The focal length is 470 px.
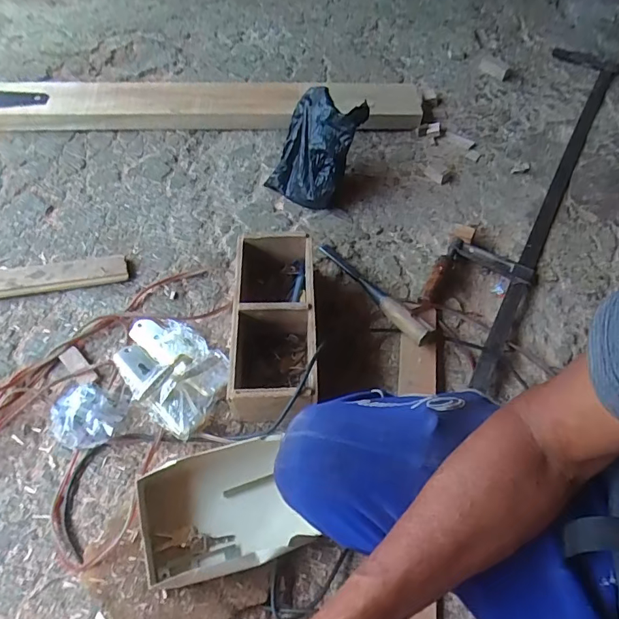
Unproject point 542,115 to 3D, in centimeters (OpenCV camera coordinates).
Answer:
(58.2, -48.2, 116.5)

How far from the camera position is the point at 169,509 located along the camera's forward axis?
0.613 metres

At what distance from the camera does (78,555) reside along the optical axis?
62.1 centimetres

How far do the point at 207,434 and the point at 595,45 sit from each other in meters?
1.537

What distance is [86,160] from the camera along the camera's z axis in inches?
39.64

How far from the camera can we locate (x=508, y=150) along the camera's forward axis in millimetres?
1098

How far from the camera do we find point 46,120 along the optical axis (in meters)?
1.031

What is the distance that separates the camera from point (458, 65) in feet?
4.135

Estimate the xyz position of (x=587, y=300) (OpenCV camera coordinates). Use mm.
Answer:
(513, -16, 861)

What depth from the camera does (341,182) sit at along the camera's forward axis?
0.947 metres

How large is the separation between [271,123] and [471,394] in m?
0.825

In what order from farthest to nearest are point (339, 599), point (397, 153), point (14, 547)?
1. point (397, 153)
2. point (14, 547)
3. point (339, 599)

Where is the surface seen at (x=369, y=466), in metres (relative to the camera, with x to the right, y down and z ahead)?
(0.054, 0.140, 0.418)

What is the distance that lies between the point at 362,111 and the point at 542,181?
1.507 ft

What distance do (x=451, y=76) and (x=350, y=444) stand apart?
3.821ft

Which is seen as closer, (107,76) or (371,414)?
(371,414)

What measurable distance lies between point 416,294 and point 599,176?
0.553 metres

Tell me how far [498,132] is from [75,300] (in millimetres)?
1020

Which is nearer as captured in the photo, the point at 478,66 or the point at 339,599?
the point at 339,599

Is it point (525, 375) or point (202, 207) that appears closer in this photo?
point (525, 375)

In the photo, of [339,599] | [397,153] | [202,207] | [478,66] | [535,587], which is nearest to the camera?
[339,599]

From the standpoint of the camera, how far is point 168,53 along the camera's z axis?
122.5 centimetres

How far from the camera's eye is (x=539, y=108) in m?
1.175
